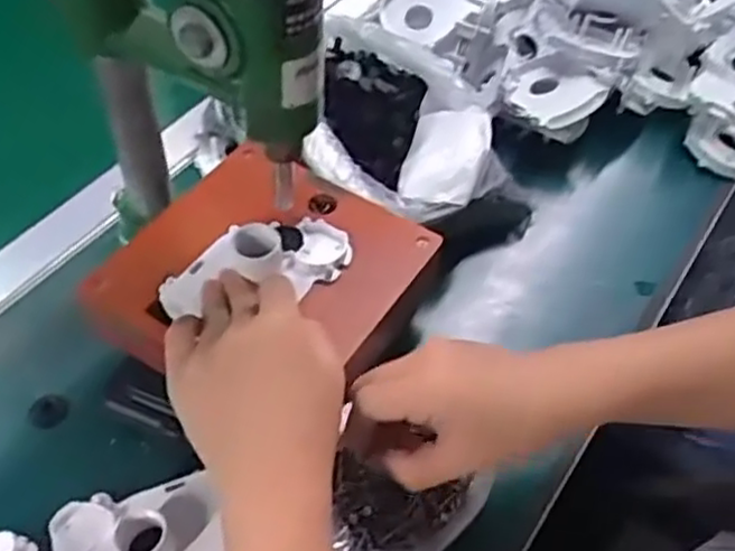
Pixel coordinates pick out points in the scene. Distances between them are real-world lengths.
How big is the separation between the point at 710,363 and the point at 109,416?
0.332 meters

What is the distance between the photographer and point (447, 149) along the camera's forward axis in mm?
512

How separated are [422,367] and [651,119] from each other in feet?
1.160

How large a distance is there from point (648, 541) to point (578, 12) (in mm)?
390

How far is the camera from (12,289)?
0.519 metres

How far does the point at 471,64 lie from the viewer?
1.999 feet

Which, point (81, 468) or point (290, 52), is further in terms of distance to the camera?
point (81, 468)

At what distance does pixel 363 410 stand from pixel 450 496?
80 mm

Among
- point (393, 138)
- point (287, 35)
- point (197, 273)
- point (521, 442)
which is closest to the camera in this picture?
point (287, 35)

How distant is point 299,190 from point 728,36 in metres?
0.396

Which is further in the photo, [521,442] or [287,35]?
[521,442]

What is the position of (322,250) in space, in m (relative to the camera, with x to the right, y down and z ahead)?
(-0.026, -0.015, 0.456)

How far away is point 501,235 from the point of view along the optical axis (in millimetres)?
557

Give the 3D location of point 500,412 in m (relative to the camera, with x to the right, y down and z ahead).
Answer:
(0.064, 0.066, 0.378)

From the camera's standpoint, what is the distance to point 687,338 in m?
0.416

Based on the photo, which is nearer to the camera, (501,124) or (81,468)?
(81,468)

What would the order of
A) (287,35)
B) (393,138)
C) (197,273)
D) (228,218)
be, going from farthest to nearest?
(393,138) > (228,218) > (197,273) > (287,35)

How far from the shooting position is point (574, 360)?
400mm

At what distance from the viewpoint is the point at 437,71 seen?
58.4 cm

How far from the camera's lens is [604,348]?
40.8 centimetres

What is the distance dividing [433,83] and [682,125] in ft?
0.697

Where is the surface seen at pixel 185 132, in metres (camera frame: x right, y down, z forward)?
(-0.136, -0.107, 0.588)

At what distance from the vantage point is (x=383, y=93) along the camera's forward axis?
1.960 ft
